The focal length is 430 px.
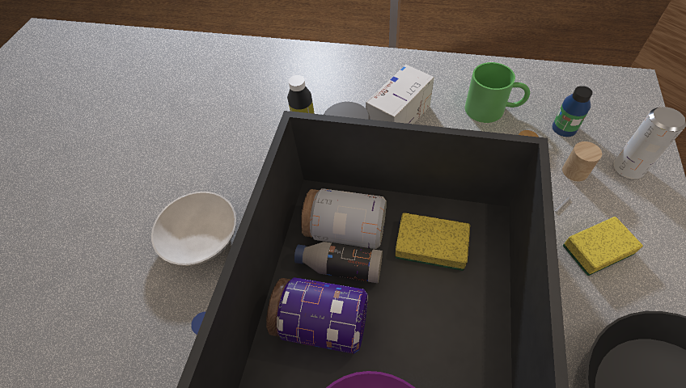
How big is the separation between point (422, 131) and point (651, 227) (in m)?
0.431

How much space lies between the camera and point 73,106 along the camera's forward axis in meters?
0.977

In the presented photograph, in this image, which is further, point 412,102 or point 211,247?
point 412,102

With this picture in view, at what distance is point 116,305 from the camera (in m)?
0.695

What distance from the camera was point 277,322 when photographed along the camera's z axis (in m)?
0.587

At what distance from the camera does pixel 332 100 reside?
36.90 inches

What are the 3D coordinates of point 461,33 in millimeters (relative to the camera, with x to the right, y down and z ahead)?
(617, -836, 2235)

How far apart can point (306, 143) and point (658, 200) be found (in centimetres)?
62.0

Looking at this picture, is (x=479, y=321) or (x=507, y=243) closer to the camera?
(x=479, y=321)

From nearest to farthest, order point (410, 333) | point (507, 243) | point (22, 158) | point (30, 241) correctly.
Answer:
point (410, 333), point (507, 243), point (30, 241), point (22, 158)

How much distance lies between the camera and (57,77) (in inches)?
40.96

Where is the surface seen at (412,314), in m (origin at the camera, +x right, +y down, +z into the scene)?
(0.107, 0.185, 0.655)

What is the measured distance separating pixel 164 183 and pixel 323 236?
36.0 centimetres

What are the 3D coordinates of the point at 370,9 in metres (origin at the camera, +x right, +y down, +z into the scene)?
(0.152, -1.037, 2.407)

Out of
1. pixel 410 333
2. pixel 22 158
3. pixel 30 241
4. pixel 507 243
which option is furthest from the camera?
pixel 22 158

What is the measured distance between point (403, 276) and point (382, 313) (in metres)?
0.070

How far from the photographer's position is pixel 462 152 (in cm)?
66.5

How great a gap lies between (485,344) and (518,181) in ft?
0.857

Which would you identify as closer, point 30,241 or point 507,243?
point 507,243

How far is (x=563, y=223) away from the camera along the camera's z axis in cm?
73.3

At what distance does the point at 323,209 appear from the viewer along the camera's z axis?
673 millimetres

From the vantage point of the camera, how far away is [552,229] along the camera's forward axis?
53.8cm

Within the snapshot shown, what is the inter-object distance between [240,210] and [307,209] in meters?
0.170
